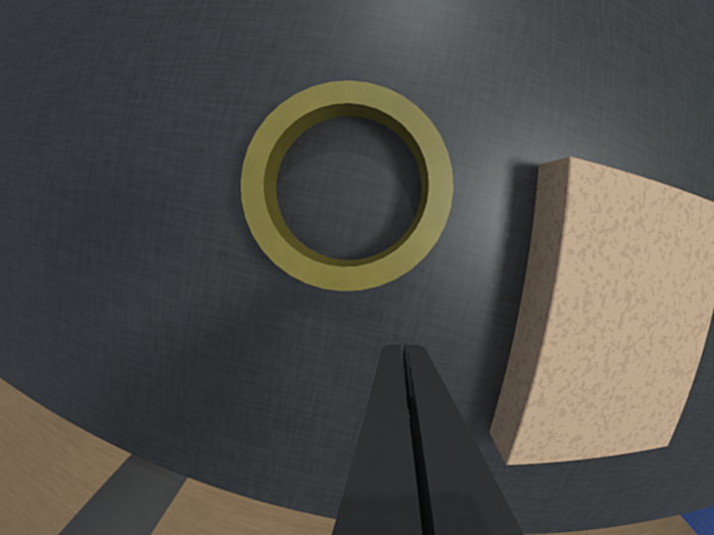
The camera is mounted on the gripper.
How far is the roll of tape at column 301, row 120 from where the picture was taken? Measure in m. Roughly is fine.
Answer: 0.16
Find: distance between gripper tips and the box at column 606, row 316. Measure in m. Roughly is fine.
Answer: 0.12
how far left-right is pixel column 521, row 330 relative to the hand
Measure in m. Roughly is fine. Count right as positive.
Answer: 0.08
Would a 0.038 m advance of the TCP along its approach vector fall short of pixel column 521, row 330? Yes or no?
Answer: Yes
Project the fingertip-to-pixel column 140, row 44 vector onto the approach axis: how long is it? Measure in m. Roughly is fine.
Answer: 0.15
How long is a straight line from the fingertips to pixel column 127, row 315? Measure in m. Roughly is fine.
Answer: 0.19
In order to align with the roll of tape, should the arm translate left or right?
Answer: left
side-to-side offset of pixel column 140, row 44 from fingertips
Measure in m. Roughly is fine. Use signs: + is right.
Answer: -0.15
